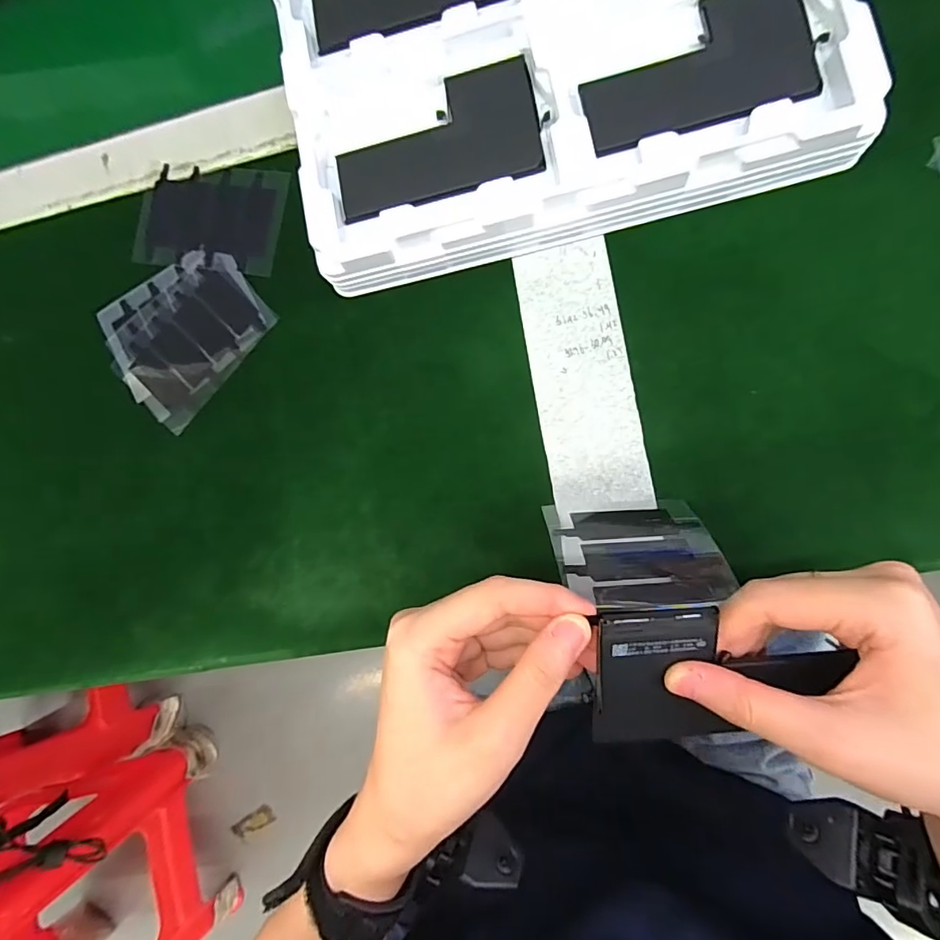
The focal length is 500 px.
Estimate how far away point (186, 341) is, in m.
0.297
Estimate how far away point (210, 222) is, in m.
0.302
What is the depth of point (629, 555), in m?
0.198
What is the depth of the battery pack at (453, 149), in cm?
25.9
